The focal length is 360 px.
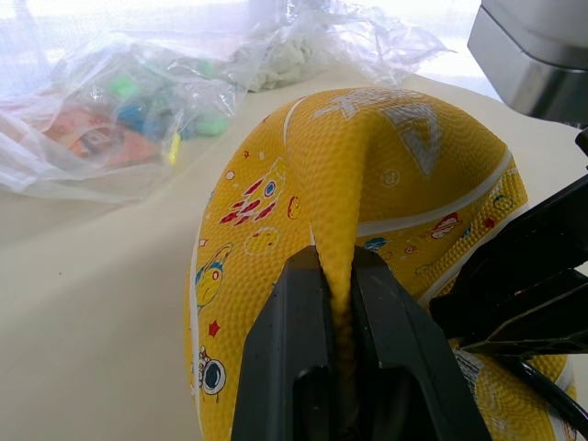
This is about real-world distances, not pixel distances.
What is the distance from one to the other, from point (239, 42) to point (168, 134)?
9.68 inches

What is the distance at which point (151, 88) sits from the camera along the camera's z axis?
0.380 metres

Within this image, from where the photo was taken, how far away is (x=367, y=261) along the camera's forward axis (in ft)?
0.258

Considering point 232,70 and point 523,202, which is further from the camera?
point 232,70

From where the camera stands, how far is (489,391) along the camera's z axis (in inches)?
5.33

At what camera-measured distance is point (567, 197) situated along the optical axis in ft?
0.378

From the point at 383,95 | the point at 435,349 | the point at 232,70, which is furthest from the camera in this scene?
the point at 232,70

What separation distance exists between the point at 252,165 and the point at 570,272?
0.119 metres

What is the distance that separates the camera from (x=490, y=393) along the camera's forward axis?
0.442ft

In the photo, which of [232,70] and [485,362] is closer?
[485,362]

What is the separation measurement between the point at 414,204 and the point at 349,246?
45 mm

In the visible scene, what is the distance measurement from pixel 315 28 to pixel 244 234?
1.703 feet

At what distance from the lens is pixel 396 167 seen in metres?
0.099

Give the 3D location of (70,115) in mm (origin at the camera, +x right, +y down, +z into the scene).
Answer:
(-223, -104, 356)

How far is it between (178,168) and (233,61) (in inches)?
8.96

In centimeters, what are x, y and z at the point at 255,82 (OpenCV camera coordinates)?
(-5.3, -18.8, 49.4)

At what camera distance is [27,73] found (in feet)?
1.517

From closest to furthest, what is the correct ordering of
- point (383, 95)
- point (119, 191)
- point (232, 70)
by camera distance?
1. point (383, 95)
2. point (119, 191)
3. point (232, 70)

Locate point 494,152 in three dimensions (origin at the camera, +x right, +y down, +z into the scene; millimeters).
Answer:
(72, -25, 131)

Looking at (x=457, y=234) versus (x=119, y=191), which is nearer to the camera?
(x=457, y=234)

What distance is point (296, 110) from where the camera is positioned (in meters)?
0.108

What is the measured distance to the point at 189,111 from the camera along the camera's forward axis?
1.253 ft
